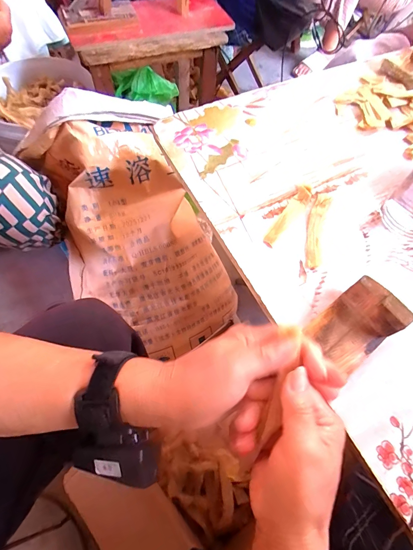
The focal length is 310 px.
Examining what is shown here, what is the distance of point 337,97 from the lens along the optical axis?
0.539 metres

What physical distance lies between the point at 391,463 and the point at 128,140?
23.27 inches

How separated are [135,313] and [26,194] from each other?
27.1cm

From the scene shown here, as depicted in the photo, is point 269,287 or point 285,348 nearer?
point 285,348

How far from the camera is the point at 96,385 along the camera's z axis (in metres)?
0.242

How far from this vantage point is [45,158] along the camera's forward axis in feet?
1.920

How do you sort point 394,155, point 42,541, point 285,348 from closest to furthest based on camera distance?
point 285,348, point 394,155, point 42,541

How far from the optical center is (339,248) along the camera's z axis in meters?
0.397

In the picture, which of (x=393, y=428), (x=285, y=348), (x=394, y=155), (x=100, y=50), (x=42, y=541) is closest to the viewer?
(x=285, y=348)

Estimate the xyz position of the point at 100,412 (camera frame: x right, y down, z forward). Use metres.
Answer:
(-0.080, 0.103, 0.237)

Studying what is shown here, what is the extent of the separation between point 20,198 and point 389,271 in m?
0.551

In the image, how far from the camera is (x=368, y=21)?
1.450m

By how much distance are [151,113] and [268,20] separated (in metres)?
0.570

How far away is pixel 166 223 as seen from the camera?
1.891ft

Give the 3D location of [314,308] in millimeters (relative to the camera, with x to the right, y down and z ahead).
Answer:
(124, 38, 361)

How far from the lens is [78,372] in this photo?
0.249 m

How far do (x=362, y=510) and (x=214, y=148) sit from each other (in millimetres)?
581

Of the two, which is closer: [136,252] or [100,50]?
[136,252]

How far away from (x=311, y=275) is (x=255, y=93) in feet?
1.131

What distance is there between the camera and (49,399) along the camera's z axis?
247 mm

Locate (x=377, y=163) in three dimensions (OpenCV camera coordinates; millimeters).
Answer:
(254, -166, 467)

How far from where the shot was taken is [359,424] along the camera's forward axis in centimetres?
30.8

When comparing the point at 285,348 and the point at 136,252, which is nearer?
the point at 285,348
